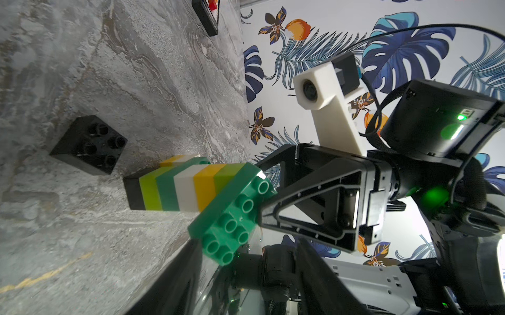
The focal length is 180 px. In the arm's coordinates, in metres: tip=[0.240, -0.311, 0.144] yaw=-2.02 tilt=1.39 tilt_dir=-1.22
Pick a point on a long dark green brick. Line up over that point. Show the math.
Long dark green brick: pixel (232, 215)
Where the gripper would land: (70, 240)
Error right in the picture ~ 0.015 m
Error up in the picture ~ 0.016 m
Picture right, in the arm's axes = (cos(yaw), sin(yaw)) = (cos(-2.02), sin(-2.02)) = (-0.434, -0.901)
Picture up, in the arm's axes = (-sin(yaw), cos(yaw)) = (0.901, -0.434)
Move = error right * picture right + error up * picture up = 0.015 * (-0.434, -0.901) + 0.016 * (0.901, -0.434) = (0.008, -0.020) m
Target = tip + move = (0.240, -0.311) + (0.008, -0.020) = (0.248, -0.331) m
Length of the move = sqrt(0.008**2 + (-0.020)**2) = 0.022 m
Already lined up (within 0.02 m)? 0.022 >= 0.02, so no
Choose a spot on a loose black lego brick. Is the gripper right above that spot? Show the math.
Loose black lego brick: pixel (89, 145)
Where the gripper would land: (70, 240)
Error right in the picture ~ -0.018 m (measured in the arm's xy plane; from this camera angle, the point appears right of the landing spot)
Error up in the picture ~ 0.060 m
Picture right, in the arm's axes = (cos(yaw), sin(yaw)) = (cos(-2.02), sin(-2.02)) = (-0.434, -0.901)
Picture up, in the arm's axes = (-sin(yaw), cos(yaw)) = (0.901, -0.434)
Move = error right * picture right + error up * picture up = -0.018 * (-0.434, -0.901) + 0.060 * (0.901, -0.434) = (0.062, -0.010) m
Target = tip + move = (0.240, -0.311) + (0.062, -0.010) = (0.302, -0.321) m
Length of the move = sqrt(0.062**2 + (-0.010)**2) = 0.063 m
Lined up (within 0.02 m)? 0.063 >= 0.02, so no
